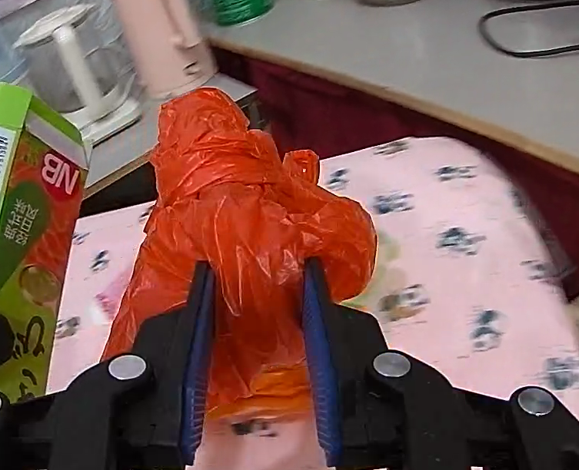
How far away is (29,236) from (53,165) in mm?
31

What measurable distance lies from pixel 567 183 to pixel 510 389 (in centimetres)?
26.2

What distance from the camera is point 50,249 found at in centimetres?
16.4

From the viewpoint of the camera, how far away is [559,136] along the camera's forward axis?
40.0 cm

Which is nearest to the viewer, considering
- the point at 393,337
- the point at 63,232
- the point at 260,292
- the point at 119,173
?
the point at 260,292

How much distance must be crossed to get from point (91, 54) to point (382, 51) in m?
0.469

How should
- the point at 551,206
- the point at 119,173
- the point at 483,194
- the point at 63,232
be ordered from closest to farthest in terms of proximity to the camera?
the point at 63,232, the point at 483,194, the point at 551,206, the point at 119,173

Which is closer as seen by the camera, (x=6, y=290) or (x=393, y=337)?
(x=6, y=290)

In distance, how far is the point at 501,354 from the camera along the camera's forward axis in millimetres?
303

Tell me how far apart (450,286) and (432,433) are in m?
0.307

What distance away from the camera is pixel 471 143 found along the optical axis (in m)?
0.497

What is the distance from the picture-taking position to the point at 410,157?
479 mm

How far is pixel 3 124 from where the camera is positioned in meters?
0.150

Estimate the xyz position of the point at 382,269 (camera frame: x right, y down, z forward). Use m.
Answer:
(0.077, 0.030, 0.392)

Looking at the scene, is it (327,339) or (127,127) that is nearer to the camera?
(327,339)

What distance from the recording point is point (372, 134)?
0.714m

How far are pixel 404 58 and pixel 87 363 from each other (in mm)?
521

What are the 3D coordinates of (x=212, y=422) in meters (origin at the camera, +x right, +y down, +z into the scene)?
(-0.054, 0.140, 0.329)

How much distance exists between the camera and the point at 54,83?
2.435 feet

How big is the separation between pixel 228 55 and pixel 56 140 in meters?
0.750

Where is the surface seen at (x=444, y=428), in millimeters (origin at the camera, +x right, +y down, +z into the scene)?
(25, 32, 70)

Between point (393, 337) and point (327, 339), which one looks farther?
point (393, 337)

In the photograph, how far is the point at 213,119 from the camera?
0.203m
